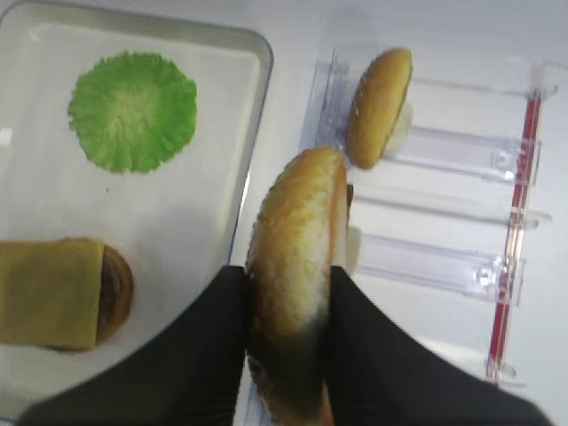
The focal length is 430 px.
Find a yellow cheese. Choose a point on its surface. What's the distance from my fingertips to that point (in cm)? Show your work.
Where the fingertips would meet: at (284, 288), depth ≈ 12.2 cm
Yellow cheese: at (50, 280), depth ≈ 34.1 cm
Forward = object depth - fingertip depth = 34.1 - 12.2 = 21.9 cm
Right of the fingertips ≈ -18.4 cm
Down from the fingertips ≈ 3.7 cm
Total distance = sqrt(forward^2 + right^2 + down^2) = sqrt(21.9^2 + (-18.4)^2 + 3.7^2) = 28.8 cm
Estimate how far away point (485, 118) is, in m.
0.37
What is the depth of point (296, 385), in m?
0.10
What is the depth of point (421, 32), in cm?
38.9
